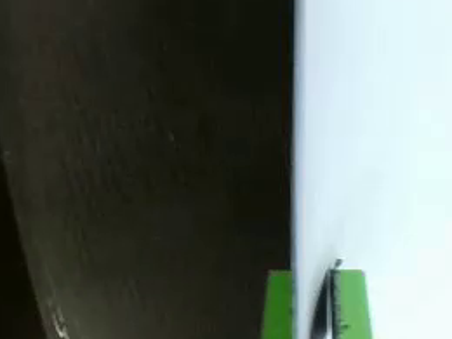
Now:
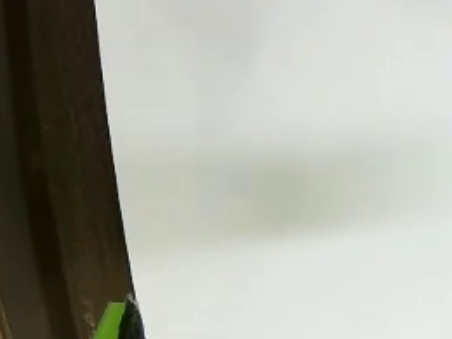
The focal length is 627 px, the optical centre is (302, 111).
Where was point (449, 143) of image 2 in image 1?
[441, 148]
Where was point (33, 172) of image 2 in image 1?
out of view
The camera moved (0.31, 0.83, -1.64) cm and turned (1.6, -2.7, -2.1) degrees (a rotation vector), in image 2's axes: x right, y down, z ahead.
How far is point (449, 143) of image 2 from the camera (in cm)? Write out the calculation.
In image 1: (441, 148)
Lens distortion: small
Without the rotation = (441, 148) rotated by (-1.6, 2.7, 2.1) degrees = (471, 172)
Parallax in y = 172 - 143 = 29 px
Pixels from centre = 172 - 111 = 61 px
Depth = (focal length · move down - pixels from centre · move ahead) / parallax = (627 · 0.83 - 61 · (-1.64)) / 29 = (520.41 - (-100.04)) / 29 = 620.45 / 29 = 21.4 cm
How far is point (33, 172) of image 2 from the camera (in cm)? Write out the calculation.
In image 1: out of view, so can't triangulate
Depth by eye ≈ 17.7 cm
